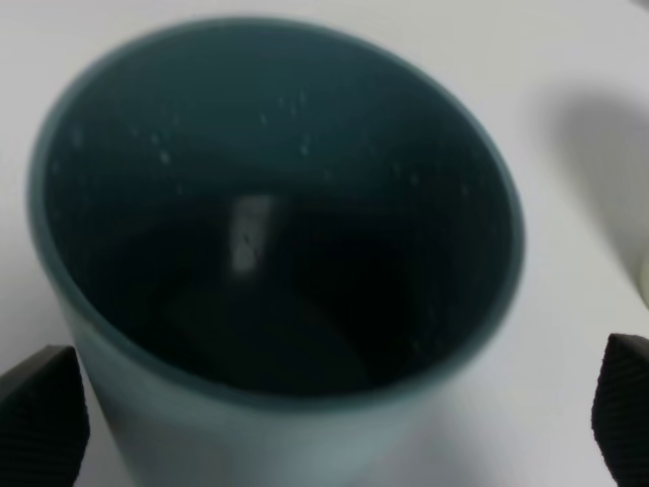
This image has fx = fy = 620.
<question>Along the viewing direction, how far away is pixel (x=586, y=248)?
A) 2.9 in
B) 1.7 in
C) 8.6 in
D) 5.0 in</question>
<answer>C)</answer>
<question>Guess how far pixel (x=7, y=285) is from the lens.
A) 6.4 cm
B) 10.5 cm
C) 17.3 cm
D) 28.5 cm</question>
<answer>C)</answer>
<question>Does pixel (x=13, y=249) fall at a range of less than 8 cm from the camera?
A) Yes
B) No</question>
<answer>B)</answer>
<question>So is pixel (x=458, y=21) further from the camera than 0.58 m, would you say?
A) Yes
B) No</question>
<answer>B)</answer>
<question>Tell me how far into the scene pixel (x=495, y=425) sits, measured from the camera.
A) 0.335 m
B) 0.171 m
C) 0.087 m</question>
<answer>B)</answer>
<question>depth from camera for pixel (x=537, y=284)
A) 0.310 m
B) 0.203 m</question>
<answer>B)</answer>
